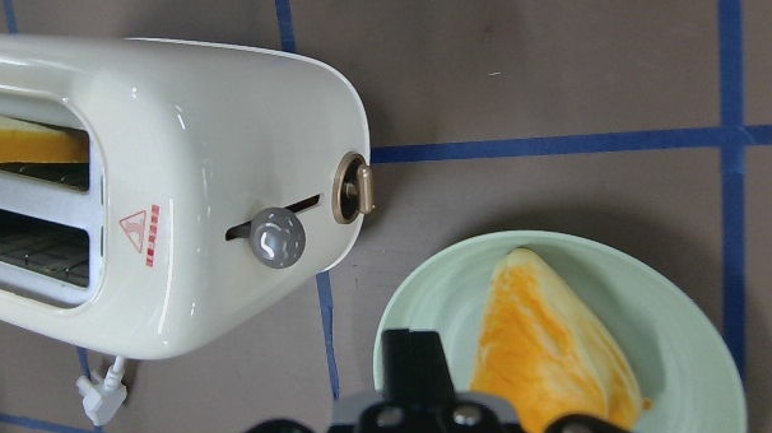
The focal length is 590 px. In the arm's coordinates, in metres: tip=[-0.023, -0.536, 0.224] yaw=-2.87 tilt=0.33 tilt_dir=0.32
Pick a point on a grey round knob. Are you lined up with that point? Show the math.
Grey round knob: at (278, 232)
Spot straight below the gripper: (501, 204)
Gap right in the image: about -0.071 m
Gap up in the image: about 0.017 m (measured parallel to the ground, though from here the point appears below the landing spot)
Image right, in the arm's axes = (cos(yaw), sin(yaw)) = (cos(-2.87), sin(-2.87)) = (-0.963, -0.268)
Image up, in the arm's axes = (-sin(yaw), cos(yaw)) = (0.268, -0.963)
Move = gap right * image right + gap up * image up = -0.071 * (-0.963, -0.268) + 0.017 * (0.268, -0.963) = (0.073, 0.003) m
Goal = tip + move = (-0.023, -0.536) + (0.073, 0.003) = (0.050, -0.533) m
Length of the move = sqrt(0.073^2 + 0.003^2) = 0.073 m
Lined up (within 0.02 m)? 0.073 >= 0.02, so no
